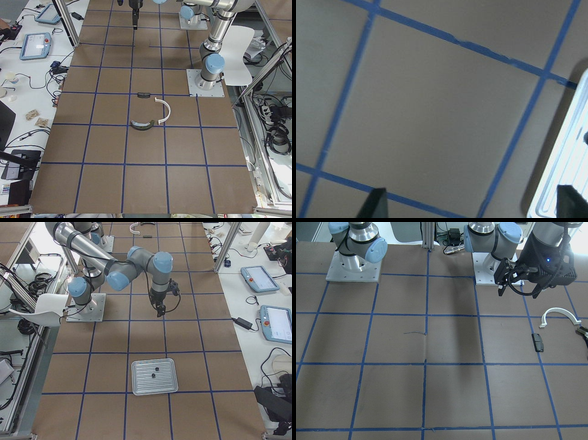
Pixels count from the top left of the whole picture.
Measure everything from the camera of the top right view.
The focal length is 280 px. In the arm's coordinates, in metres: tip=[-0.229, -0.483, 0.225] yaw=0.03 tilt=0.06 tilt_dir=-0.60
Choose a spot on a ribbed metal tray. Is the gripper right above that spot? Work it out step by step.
Ribbed metal tray: pixel (568, 165)
Going straight down, the gripper lands at: (452, 114)
Gap right in the picture ≈ 0.166 m
Gap up in the picture ≈ -0.081 m
Picture right, in the arm's axes = (cos(yaw), sin(yaw)) = (cos(0.03), sin(0.03)) = (1.000, 0.030)
Picture up, in the arm's axes = (-sin(yaw), cos(yaw)) = (-0.030, 1.000)
Move = gap right × picture right + gap up × picture up = 0.166 × (1.000, 0.030) + (-0.081) × (-0.030, 1.000) = (0.168, -0.076) m
Target = tip + move = (-0.229, -0.483) + (0.168, -0.076) = (-0.061, -0.559) m
Length of the move = √(0.168² + (-0.076)²) = 0.184 m
Lined up (within 0.02 m)? 0.184 ≥ 0.02, so no
